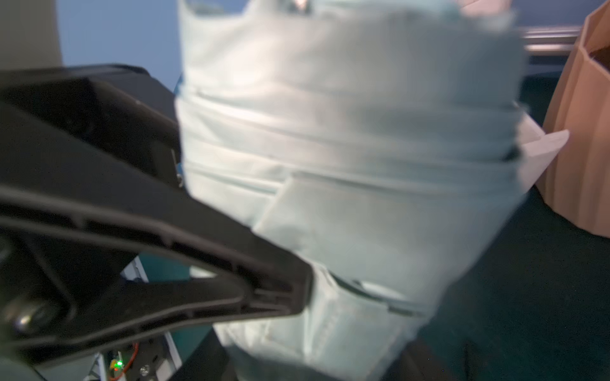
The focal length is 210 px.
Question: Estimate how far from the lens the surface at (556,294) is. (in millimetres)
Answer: 237 millimetres

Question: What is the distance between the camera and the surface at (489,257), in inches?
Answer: 10.9 inches

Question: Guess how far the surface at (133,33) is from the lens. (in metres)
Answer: 0.524 metres

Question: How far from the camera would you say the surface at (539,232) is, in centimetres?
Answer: 27.2 centimetres

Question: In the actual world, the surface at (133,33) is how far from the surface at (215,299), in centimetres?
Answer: 71.3 centimetres

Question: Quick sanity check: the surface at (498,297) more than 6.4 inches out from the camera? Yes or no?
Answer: yes

